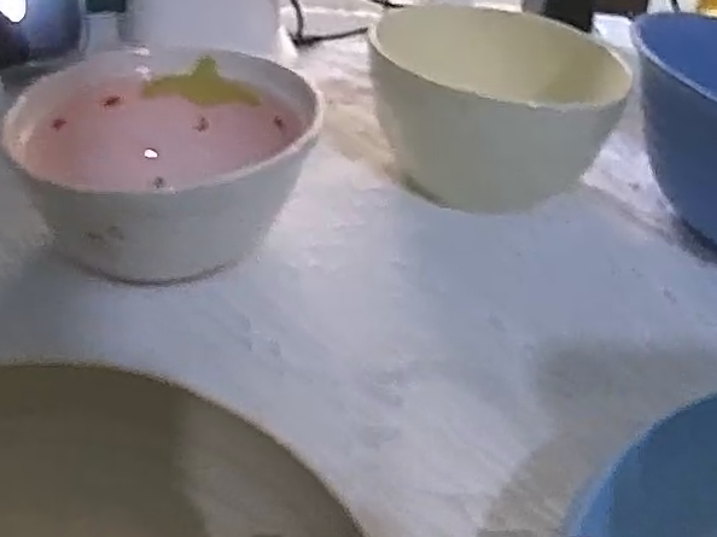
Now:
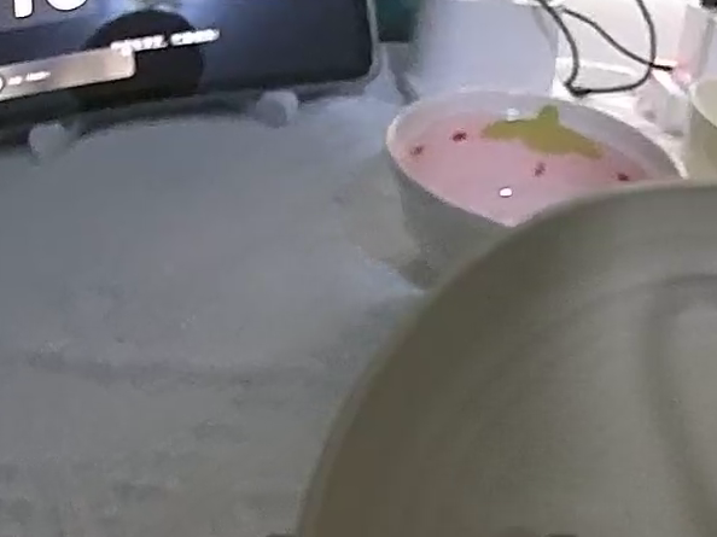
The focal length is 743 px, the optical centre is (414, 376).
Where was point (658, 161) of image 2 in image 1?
[307, 100]
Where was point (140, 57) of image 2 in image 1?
out of view
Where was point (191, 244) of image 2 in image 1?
out of view
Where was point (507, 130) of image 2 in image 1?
[164, 88]
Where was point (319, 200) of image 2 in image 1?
out of view
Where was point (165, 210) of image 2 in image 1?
out of view
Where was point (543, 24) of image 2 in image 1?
out of view
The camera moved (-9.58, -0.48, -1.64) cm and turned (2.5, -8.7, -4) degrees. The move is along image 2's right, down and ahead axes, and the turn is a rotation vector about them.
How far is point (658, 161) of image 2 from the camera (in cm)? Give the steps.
Same point in image 1: (307, 100)
Lens distortion: too large to triangulate
Estimated depth ~ 29.2 cm
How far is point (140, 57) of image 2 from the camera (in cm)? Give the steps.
Same point in image 1: out of view, so can't triangulate
Estimated depth ~ 36.5 cm
